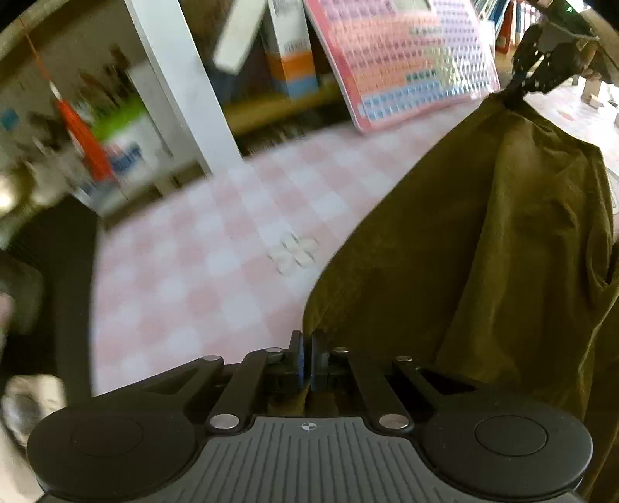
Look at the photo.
[request] Check which of pixel 464,444 and pixel 297,168 is farther from the camera.
[reply] Pixel 297,168.
[request] For the log: distance between pixel 464,444 and pixel 285,101?
[reply] About 372 mm.
[request] Taking depth into account, what's the distance between pixel 493,418 and pixel 284,213?
[reply] About 236 mm.
